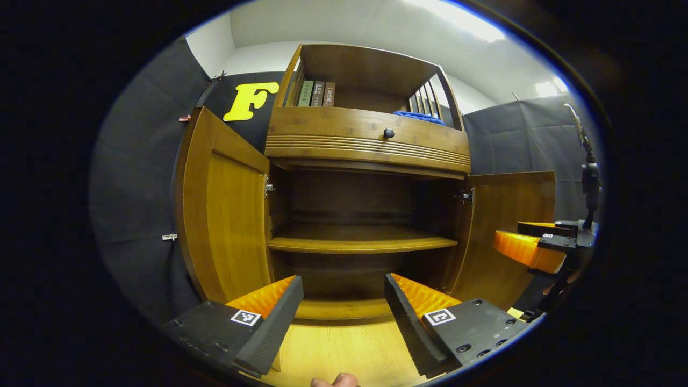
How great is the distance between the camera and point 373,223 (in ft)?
2.473

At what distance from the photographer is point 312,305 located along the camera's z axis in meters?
0.488

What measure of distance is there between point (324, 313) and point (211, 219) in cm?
52.6

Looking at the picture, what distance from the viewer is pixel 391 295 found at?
0.383 feet

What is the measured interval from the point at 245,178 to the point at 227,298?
0.183 m

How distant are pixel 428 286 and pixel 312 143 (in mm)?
703

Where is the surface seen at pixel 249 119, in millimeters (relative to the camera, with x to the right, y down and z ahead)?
(-480, -459, 714)

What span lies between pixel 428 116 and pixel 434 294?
0.585m

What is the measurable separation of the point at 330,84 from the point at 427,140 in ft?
1.659

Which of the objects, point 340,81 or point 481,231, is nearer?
point 481,231

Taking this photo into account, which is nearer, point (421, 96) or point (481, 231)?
point (481, 231)

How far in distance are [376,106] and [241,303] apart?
3.164ft

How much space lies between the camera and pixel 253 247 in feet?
0.839

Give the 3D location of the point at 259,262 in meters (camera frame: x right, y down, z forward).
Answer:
(-0.158, 0.142, 0.282)

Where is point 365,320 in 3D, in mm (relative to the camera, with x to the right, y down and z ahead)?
(85, 506, 467)

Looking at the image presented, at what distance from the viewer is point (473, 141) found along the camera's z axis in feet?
3.405

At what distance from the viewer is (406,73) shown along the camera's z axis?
1.800 ft

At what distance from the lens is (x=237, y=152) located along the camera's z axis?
174 mm

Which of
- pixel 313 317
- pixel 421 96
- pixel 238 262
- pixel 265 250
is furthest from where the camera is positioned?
pixel 421 96

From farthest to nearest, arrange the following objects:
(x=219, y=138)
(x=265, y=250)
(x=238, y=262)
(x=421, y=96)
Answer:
1. (x=421, y=96)
2. (x=265, y=250)
3. (x=238, y=262)
4. (x=219, y=138)

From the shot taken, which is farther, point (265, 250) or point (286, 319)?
point (265, 250)

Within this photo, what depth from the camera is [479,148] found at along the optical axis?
3.282 feet

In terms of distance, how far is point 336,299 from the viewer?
0.535 metres
